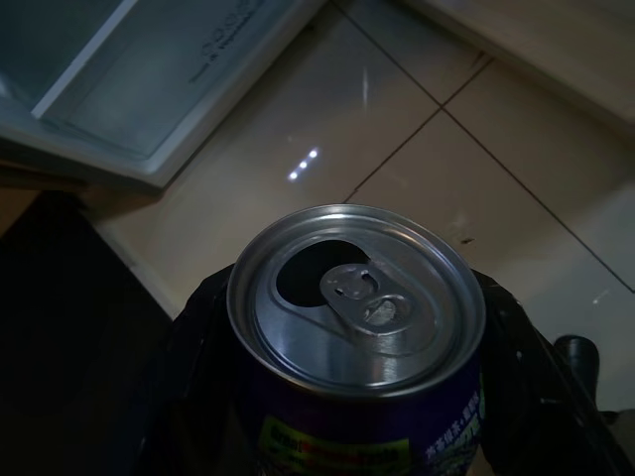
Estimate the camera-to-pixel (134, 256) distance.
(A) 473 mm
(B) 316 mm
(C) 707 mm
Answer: (C) 707 mm
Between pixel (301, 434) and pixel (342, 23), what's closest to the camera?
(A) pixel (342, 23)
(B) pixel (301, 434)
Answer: (B) pixel (301, 434)
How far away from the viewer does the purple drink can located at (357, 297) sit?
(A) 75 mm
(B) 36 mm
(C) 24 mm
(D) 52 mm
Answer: (A) 75 mm
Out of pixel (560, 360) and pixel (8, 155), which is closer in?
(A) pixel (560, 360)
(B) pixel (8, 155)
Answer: (A) pixel (560, 360)
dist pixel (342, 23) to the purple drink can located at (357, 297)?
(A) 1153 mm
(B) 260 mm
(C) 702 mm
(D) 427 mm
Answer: (C) 702 mm
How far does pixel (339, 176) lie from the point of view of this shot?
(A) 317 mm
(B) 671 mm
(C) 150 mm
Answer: (B) 671 mm
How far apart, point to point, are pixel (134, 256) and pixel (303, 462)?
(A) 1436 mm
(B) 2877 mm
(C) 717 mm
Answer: (C) 717 mm
